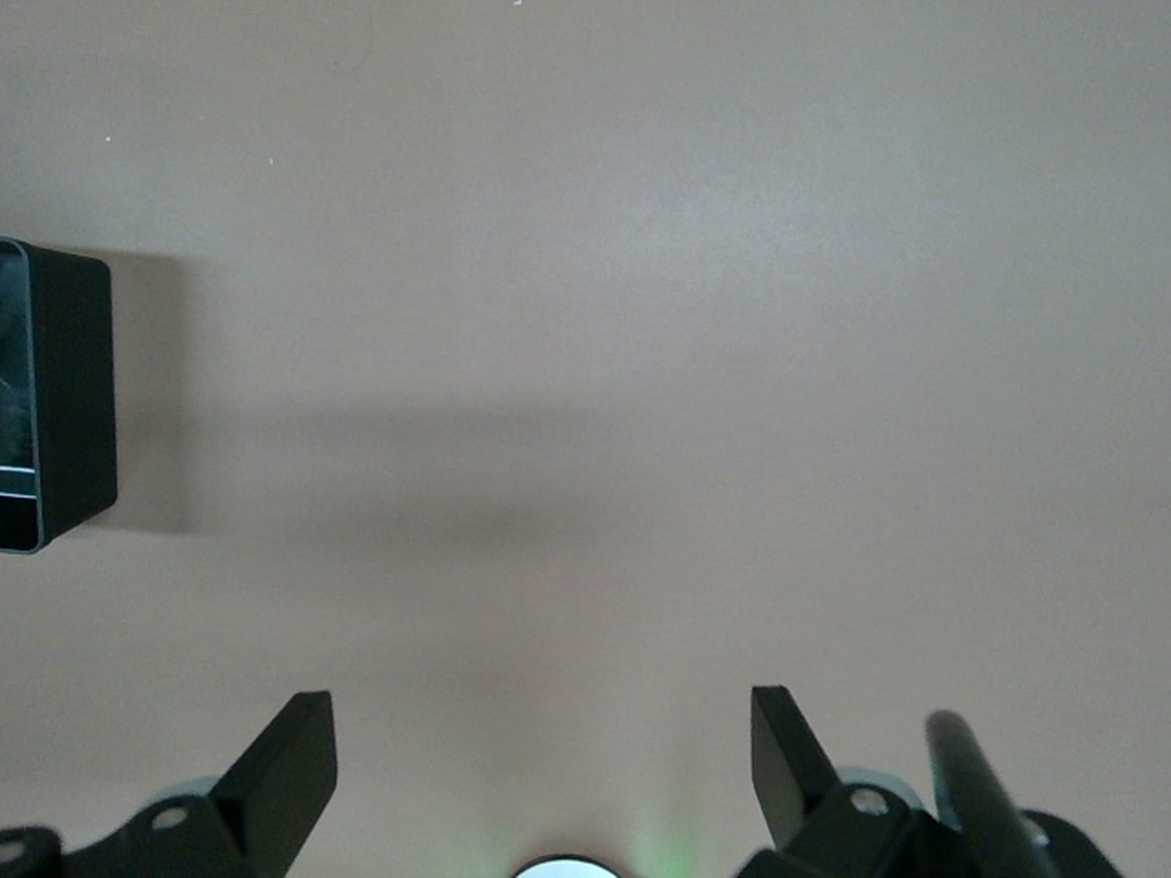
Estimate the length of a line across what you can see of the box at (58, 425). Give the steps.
Real size ≈ 22.5 cm
Endpoints: (58, 251), (58, 536)
Size in the image = 536 - 251 = 285 px
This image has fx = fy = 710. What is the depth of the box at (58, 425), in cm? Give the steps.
Depth = focal length · real size / size in the image = 710 · 22.5 / 285 = 56.1 cm
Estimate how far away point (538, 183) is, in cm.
58.9
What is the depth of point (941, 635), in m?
0.66
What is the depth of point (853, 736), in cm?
67.8
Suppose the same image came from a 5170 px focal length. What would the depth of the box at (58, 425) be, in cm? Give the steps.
Depth = focal length · real size / size in the image = 5170 · 22.5 / 285 = 408.2 cm
